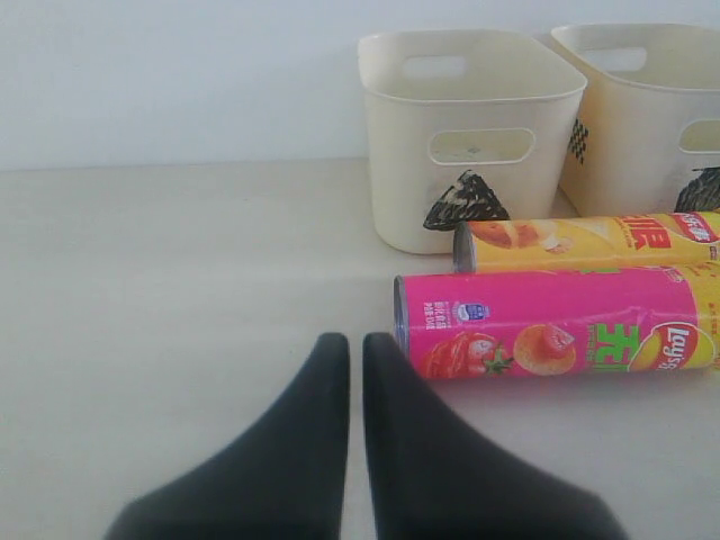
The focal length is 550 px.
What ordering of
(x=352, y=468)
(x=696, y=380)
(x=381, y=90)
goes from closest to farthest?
(x=352, y=468) < (x=696, y=380) < (x=381, y=90)

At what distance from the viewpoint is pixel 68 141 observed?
68.8 cm

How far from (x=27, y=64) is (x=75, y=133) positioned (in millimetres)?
89

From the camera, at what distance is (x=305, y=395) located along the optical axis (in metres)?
0.09

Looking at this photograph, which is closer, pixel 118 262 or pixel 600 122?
pixel 600 122

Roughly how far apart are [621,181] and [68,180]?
1.959 ft

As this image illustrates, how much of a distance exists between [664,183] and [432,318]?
0.25 m

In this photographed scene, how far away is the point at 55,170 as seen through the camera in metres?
0.69

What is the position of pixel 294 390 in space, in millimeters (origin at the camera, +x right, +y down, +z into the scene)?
(-10, 24, 90)

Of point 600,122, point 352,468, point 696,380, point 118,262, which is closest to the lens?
point 352,468

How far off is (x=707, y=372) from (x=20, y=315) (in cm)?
50.9

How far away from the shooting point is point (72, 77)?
644mm

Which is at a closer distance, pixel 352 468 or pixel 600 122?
pixel 352 468

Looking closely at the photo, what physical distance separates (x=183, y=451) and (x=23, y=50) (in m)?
0.53

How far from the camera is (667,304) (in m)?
0.34

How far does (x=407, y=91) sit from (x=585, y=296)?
1.247 feet

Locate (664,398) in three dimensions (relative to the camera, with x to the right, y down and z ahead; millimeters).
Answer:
(198, 99, 361)

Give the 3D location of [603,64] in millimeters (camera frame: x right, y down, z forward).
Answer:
(275, -202, 627)

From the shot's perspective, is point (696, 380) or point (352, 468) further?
point (696, 380)

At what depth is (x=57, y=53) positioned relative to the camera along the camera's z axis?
0.63 meters

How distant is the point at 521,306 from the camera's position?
1.102 feet

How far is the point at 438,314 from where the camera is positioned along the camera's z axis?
334mm

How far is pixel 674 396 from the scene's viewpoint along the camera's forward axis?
363 mm
